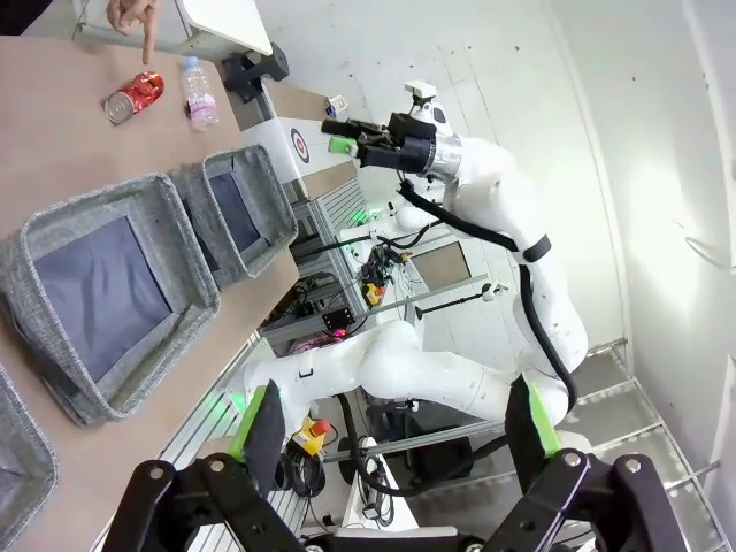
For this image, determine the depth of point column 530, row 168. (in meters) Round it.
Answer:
approx. 3.30 meters
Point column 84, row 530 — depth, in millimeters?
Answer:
approx. 306 millimeters
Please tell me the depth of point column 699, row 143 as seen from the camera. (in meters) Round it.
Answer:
approx. 1.58 meters
